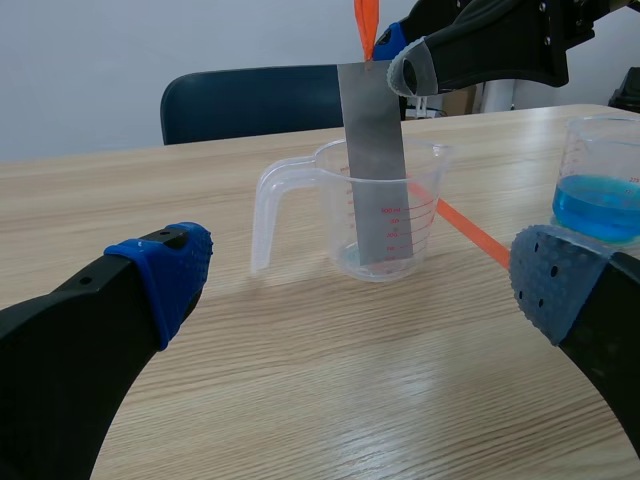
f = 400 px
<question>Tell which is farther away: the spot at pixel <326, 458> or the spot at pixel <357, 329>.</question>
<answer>spot at pixel <357, 329></answer>
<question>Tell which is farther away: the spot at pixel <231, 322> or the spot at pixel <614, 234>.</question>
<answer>spot at pixel <614, 234></answer>
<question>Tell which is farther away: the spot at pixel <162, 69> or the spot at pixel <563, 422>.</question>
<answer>spot at pixel <162, 69></answer>
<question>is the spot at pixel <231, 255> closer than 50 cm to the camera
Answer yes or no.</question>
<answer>Yes</answer>
